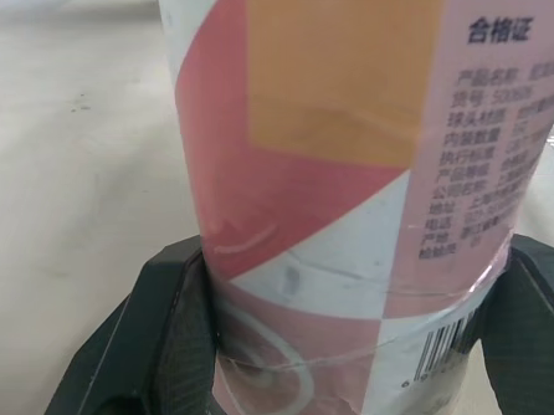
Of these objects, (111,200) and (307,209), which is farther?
(111,200)

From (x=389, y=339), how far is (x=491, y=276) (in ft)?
0.06

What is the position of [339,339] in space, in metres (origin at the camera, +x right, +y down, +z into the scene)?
(0.009, 0.019, 0.069)

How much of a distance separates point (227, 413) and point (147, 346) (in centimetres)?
4.1

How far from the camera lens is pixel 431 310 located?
6.7 cm

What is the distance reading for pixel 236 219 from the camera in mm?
66

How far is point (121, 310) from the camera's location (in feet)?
0.23

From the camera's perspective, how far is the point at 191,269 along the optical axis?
78 mm

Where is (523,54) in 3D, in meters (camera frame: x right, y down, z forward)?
(0.028, -0.017, 0.054)

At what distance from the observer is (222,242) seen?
0.232ft

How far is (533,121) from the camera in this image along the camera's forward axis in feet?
0.20

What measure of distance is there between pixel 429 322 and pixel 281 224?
0.086 ft

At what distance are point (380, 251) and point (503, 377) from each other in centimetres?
3.7

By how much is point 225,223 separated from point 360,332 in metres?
0.03

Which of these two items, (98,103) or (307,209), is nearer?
(307,209)

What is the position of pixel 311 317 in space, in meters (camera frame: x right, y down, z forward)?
(0.005, 0.016, 0.068)

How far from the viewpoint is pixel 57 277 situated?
13.4 centimetres

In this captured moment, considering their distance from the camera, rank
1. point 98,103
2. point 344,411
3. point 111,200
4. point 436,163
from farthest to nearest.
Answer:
point 98,103 → point 111,200 → point 344,411 → point 436,163

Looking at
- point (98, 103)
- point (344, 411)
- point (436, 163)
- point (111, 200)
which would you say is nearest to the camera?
point (436, 163)

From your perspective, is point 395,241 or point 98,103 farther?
point 98,103

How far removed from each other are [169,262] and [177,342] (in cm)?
1.5

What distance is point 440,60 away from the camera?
53 millimetres

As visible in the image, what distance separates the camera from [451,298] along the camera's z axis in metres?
0.07
